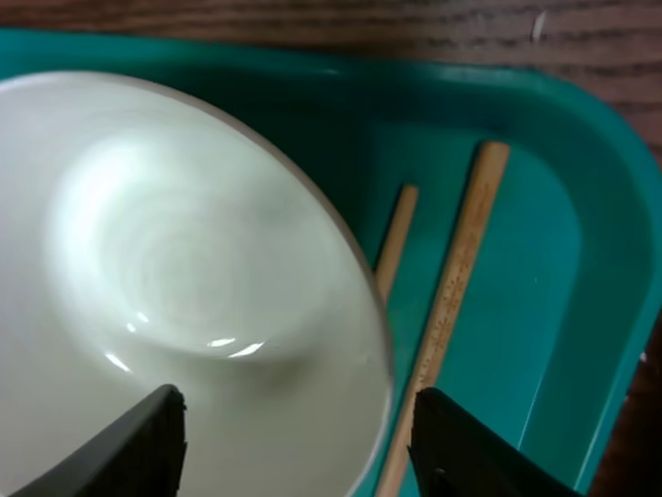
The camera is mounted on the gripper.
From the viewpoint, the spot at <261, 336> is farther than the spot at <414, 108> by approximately 0.024 m.
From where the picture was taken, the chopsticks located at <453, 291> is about 0.131 m away.
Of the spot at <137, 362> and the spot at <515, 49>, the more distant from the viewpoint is the spot at <137, 362>.
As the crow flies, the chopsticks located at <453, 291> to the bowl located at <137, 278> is 0.094 m.
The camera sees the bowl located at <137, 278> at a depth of 0.133 m.
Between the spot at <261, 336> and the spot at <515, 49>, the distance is 0.104 m.
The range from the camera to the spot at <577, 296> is 0.128 m.
